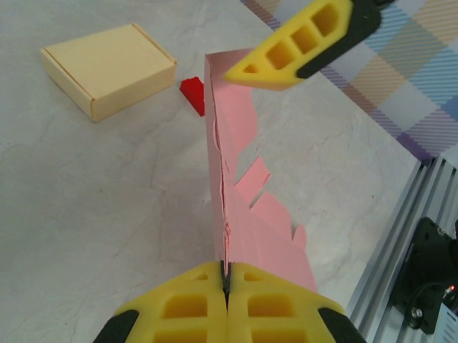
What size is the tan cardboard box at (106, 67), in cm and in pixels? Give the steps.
Actual span ~ 15.6 cm
Edge pixels: (62, 89), (156, 43)
Span in the image = sqrt((156 - 62)**2 + (89 - 43)**2) = 105 px
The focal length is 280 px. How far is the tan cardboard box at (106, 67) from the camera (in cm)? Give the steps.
Depth = focal length * actual span / span in the image = 280 * 15.6 / 105 = 41.6 cm
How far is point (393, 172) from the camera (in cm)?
55.3
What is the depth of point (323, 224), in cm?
43.1
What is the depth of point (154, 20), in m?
0.531
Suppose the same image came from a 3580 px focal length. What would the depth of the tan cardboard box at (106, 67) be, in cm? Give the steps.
Depth = focal length * actual span / span in the image = 3580 * 15.6 / 105 = 531.9 cm
